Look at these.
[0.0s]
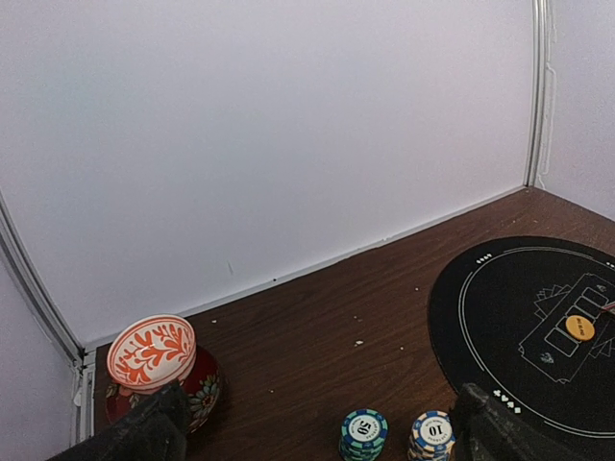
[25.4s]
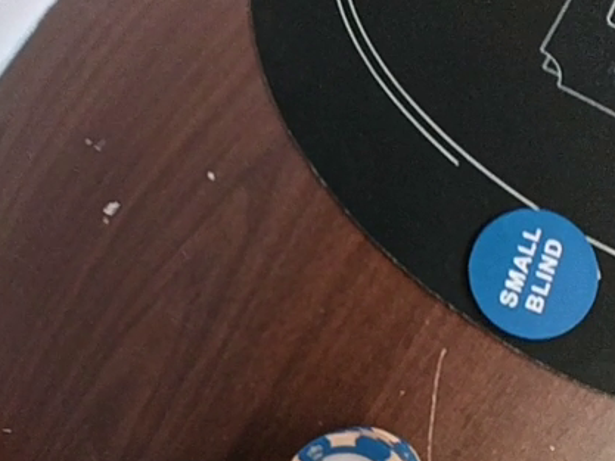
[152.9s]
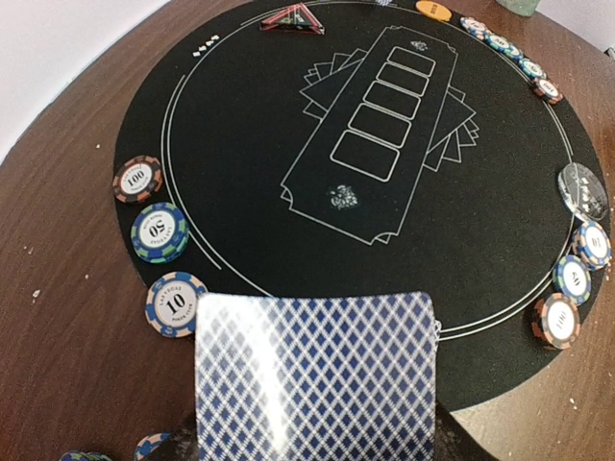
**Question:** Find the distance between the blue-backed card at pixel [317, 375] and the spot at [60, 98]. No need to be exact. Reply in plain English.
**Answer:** The distance from the blue-backed card at pixel [317, 375] to the spot at [60, 98] is 404 mm.

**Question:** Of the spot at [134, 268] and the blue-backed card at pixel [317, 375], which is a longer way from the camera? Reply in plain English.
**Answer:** Seen from the camera, of the spot at [134, 268] and the blue-backed card at pixel [317, 375] the further one is the spot at [134, 268].

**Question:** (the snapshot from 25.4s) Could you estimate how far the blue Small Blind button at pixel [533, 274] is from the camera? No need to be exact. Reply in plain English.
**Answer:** The blue Small Blind button at pixel [533, 274] has a depth from the camera of 165 mm.

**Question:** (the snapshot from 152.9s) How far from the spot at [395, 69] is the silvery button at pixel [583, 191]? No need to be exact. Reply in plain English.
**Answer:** Taking depth into account, the silvery button at pixel [583, 191] and the spot at [395, 69] are 214 mm apart.

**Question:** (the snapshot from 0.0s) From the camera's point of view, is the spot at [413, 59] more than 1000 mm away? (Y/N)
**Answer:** N.

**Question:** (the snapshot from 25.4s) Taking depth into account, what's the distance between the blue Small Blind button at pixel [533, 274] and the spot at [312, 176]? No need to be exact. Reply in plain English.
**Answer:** The straight-line distance between the blue Small Blind button at pixel [533, 274] and the spot at [312, 176] is 97 mm.

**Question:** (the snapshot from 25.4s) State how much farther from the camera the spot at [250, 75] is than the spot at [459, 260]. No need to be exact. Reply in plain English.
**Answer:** The depth gap between the spot at [459, 260] and the farther spot at [250, 75] is 55 mm.

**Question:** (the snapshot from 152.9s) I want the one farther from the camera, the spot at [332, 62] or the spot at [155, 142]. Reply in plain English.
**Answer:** Of the spot at [332, 62] and the spot at [155, 142], the camera is farther from the spot at [332, 62].

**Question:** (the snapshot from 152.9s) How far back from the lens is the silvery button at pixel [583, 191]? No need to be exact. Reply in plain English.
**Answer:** Measured from the camera, the silvery button at pixel [583, 191] is 227 mm away.

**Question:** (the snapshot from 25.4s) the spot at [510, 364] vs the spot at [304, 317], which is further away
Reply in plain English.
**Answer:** Of the spot at [510, 364] and the spot at [304, 317], the more remote from the camera is the spot at [304, 317].

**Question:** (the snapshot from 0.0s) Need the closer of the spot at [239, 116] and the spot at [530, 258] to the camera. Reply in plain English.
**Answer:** Of the two, the spot at [239, 116] and the spot at [530, 258], the one nearest the camera is the spot at [239, 116].

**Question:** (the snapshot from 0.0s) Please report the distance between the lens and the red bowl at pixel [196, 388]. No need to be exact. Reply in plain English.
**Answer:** The red bowl at pixel [196, 388] appears at a camera distance of 336 mm.

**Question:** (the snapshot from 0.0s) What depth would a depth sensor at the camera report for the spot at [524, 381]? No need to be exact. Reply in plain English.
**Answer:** The spot at [524, 381] sits 300 mm from the camera.

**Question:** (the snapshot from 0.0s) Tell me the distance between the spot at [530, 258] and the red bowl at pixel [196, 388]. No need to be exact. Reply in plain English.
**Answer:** The direct distance between the spot at [530, 258] and the red bowl at pixel [196, 388] works out to 575 mm.

